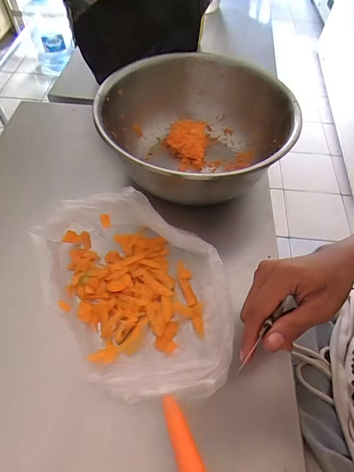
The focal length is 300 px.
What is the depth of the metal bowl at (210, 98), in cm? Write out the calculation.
Endpoints: (94, 126), (301, 126)
Physical size ≈ 33.6 cm
Size in the image = 301 - 94 = 207 px
Depth = focal length * physical size / size in the image = 300 * 33.6 / 207 = 48.7 cm
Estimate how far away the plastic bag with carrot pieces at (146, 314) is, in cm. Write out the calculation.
Endpoints: (132, 187), (132, 401)
Physical size ≈ 25.6 cm
Size in the image = 401 - 187 = 214 px
Depth = focal length * physical size / size in the image = 300 * 25.6 / 214 = 35.9 cm
